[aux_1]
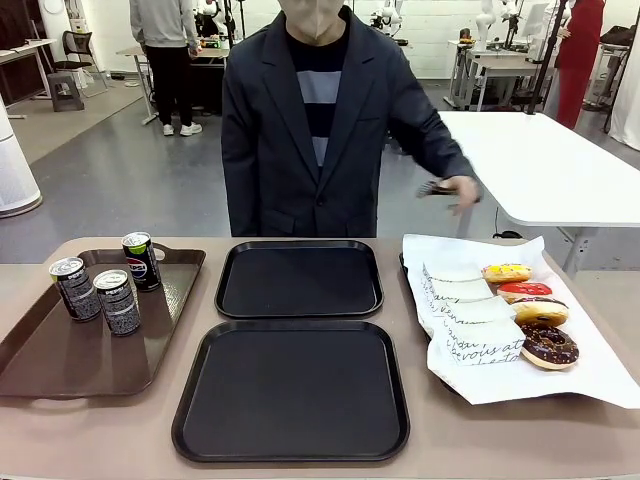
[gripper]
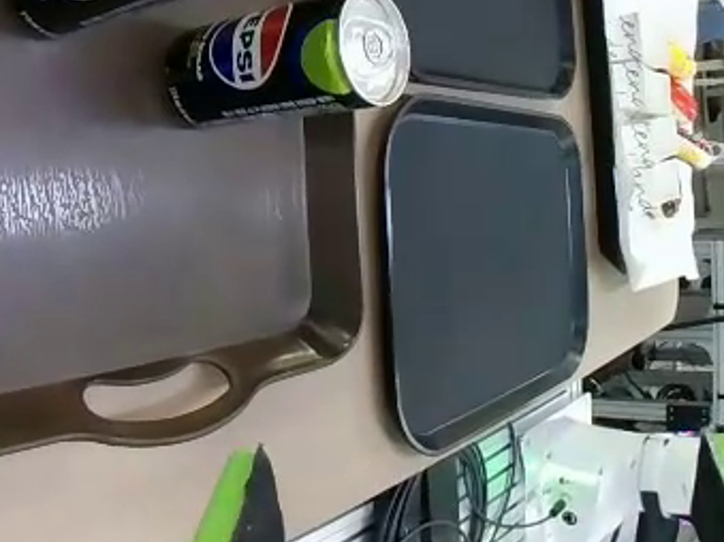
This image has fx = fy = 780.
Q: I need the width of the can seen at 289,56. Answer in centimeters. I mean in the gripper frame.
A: about 4.6 cm
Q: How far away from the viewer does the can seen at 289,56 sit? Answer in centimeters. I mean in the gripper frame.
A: about 31.5 cm
